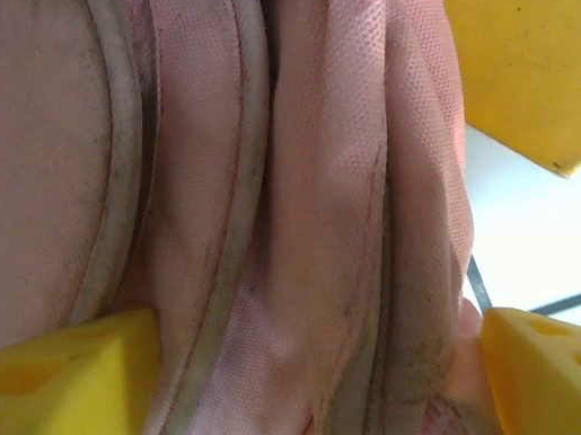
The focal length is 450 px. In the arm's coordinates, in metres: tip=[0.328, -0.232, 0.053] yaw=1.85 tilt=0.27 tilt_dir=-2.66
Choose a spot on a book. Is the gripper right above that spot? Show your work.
Book: at (539, 18)
Spot straight below the gripper: (318, 329)
Gap right in the image ≈ 0.048 m
Gap up in the image ≈ 0.064 m
Image right, in the arm's axes = (cos(yaw), sin(yaw)) = (cos(1.85), sin(1.85)) = (-0.276, 0.961)
Image up, in the arm's axes = (-sin(yaw), cos(yaw)) = (-0.961, -0.276)
Move = gap right · image right + gap up · image up = 0.048 · (-0.276, 0.961) + 0.064 · (-0.961, -0.276) = (-0.075, 0.028) m
Goal = tip + move = (0.328, -0.232) + (-0.075, 0.028) = (0.253, -0.204) m
Length of the move = √((-0.075)² + 0.028²) = 0.080 m
Lined up (within 0.02 m)? 0.080 ≥ 0.02, so no
